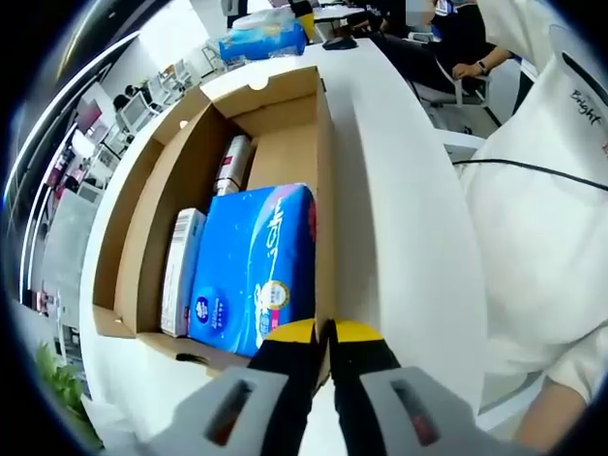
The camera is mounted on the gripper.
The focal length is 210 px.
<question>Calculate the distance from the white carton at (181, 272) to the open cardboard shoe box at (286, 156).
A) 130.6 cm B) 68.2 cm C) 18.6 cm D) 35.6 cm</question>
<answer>C</answer>
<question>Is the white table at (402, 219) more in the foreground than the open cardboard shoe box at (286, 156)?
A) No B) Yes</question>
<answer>B</answer>
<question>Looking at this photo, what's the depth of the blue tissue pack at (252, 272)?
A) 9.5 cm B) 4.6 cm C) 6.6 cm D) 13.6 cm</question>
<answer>D</answer>
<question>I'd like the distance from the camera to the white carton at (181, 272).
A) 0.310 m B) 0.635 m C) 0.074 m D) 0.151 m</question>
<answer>D</answer>
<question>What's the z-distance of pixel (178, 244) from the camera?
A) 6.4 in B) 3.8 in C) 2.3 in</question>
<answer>A</answer>
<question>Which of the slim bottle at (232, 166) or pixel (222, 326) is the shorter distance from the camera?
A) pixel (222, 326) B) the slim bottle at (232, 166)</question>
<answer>A</answer>
